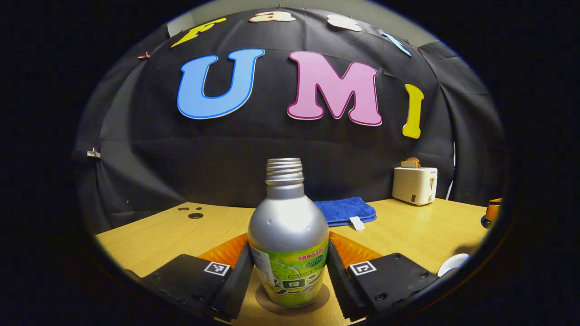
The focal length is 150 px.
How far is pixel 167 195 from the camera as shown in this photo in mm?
452

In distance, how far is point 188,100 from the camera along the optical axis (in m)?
0.364

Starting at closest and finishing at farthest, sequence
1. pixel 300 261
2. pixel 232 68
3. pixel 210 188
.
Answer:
pixel 300 261, pixel 232 68, pixel 210 188

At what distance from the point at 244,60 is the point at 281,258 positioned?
22.72 inches

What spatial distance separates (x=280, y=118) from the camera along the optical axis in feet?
1.422

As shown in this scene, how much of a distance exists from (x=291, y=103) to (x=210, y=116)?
265 mm

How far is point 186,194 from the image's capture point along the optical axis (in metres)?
0.480

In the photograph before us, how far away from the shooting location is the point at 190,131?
405 millimetres

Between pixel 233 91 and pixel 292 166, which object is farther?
pixel 233 91

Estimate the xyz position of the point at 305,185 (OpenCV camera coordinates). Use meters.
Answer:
(0.059, 0.083, 0.514)

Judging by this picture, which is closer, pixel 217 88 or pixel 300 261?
pixel 300 261

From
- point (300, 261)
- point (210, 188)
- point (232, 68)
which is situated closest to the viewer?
point (300, 261)

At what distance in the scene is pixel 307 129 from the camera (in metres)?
0.453

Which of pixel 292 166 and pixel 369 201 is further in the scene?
pixel 369 201

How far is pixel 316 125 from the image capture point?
45.1 cm

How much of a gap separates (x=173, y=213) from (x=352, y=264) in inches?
23.32

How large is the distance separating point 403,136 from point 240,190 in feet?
2.428

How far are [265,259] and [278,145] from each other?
40.5 cm

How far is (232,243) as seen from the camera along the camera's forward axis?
0.336ft

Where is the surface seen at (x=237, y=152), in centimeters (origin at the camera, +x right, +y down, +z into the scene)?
(-16.9, -4.6, 45.1)

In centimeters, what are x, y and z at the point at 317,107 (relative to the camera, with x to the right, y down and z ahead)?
(9.2, -21.4, 42.9)

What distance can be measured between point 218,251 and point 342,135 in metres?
0.493

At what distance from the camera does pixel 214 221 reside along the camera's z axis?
38.4 centimetres
